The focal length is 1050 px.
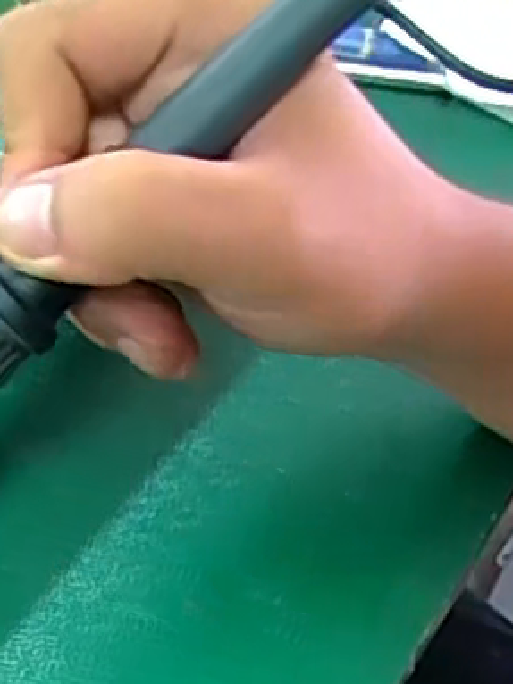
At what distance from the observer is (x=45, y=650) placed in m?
0.250

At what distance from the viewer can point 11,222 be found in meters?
0.198

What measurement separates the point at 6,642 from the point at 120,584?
0.034m

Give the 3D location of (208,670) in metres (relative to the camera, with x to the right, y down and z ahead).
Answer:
(-0.012, 0.082, 0.253)

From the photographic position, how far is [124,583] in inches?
10.58

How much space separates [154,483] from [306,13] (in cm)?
13.4

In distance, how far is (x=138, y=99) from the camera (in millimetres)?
221

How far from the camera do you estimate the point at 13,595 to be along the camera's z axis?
261mm

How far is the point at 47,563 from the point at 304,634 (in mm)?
70

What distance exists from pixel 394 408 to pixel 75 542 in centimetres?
10.1

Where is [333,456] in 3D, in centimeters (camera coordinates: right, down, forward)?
(2.2, 3.4, 30.3)

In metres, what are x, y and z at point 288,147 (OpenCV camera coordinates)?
(0.006, -0.036, 0.210)

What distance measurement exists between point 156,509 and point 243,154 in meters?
0.114

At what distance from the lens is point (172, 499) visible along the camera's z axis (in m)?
0.289

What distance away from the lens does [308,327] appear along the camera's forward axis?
0.214 m

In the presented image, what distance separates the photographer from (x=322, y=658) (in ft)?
0.844

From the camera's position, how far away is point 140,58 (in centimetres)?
21.2
